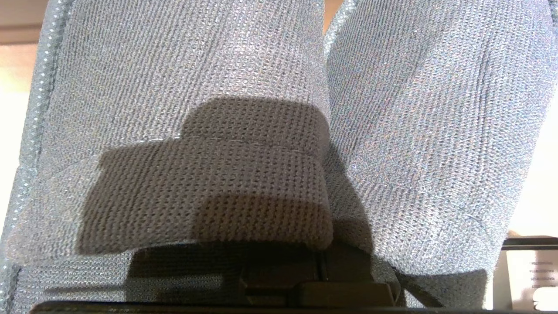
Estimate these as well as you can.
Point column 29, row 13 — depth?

Its depth is about 615 mm.

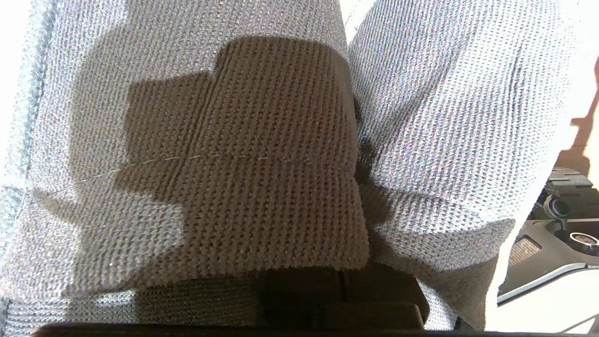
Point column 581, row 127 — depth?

Its depth is about 451 mm.

